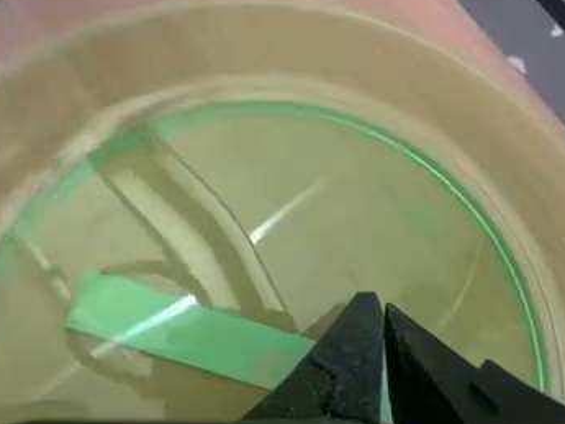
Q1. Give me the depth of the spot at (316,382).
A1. It's roughly 6.8 cm from the lens.

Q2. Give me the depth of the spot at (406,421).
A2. It's roughly 8.2 cm from the lens.

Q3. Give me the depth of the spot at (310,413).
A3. It's roughly 6.0 cm from the lens.

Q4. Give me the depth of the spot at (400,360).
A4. It's roughly 8.4 cm from the lens.

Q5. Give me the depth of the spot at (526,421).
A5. It's roughly 5.6 cm from the lens.

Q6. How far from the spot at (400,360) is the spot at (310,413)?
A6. Approximately 2.9 cm.

